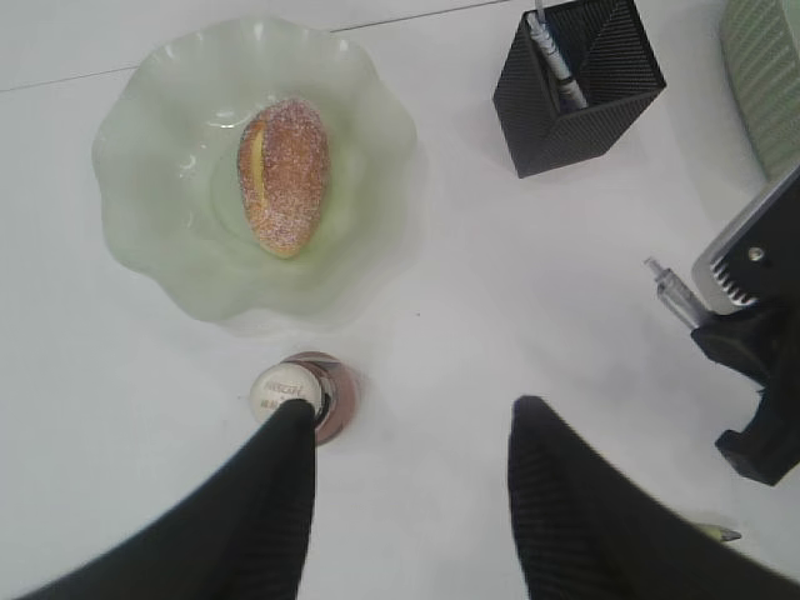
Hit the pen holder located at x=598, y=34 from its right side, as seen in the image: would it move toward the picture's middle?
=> yes
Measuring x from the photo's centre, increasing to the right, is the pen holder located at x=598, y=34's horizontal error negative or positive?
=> positive
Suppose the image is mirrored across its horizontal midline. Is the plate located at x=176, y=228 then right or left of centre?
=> left
